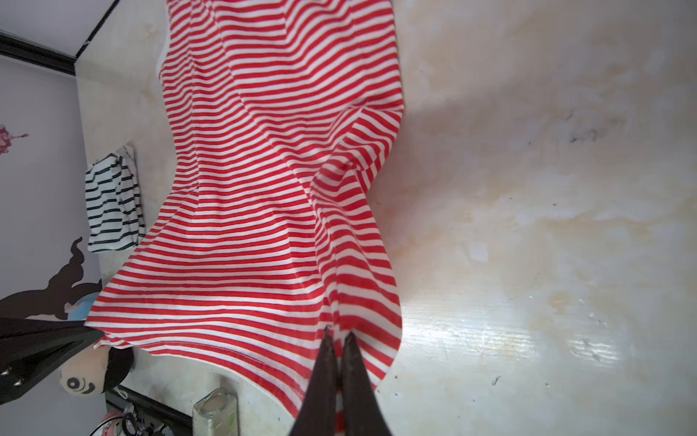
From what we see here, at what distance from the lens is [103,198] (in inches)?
18.53

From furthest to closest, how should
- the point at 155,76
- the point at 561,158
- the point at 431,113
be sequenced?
1. the point at 155,76
2. the point at 431,113
3. the point at 561,158

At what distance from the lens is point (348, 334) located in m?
0.093

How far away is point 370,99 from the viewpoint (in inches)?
8.64

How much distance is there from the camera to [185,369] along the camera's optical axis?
1.326ft

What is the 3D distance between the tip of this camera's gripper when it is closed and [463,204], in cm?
14.8

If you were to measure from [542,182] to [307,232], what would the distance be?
7.68 inches

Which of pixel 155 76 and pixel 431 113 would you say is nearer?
pixel 431 113

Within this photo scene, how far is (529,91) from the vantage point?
0.168 metres

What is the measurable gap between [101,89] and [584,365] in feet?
2.683

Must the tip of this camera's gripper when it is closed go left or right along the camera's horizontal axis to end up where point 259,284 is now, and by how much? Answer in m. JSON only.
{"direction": "left", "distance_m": 0.082}

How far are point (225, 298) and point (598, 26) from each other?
1.168ft

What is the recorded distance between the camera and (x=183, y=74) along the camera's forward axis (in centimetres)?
33.9

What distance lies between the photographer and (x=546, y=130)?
16.5cm

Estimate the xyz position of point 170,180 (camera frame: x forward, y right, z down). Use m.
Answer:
(0.396, -0.273, -0.042)

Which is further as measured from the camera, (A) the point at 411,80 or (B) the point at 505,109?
(A) the point at 411,80

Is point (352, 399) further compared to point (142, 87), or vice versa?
point (142, 87)

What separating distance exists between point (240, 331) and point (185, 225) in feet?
0.490

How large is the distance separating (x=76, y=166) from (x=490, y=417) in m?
0.893

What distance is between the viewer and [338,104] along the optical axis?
0.232m

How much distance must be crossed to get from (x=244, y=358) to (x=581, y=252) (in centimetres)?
29.1

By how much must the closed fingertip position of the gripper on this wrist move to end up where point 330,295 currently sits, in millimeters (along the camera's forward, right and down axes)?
(18, -3, -13)

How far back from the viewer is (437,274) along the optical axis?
0.204 metres

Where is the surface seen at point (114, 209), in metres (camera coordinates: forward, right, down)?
(0.449, -0.413, 0.002)

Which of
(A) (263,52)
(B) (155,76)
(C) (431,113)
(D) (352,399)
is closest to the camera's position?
(D) (352,399)

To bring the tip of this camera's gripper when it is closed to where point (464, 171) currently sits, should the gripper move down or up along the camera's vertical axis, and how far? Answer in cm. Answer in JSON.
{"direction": "up", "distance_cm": 7.7}

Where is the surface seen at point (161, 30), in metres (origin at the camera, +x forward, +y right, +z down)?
(0.387, -0.282, -0.264)
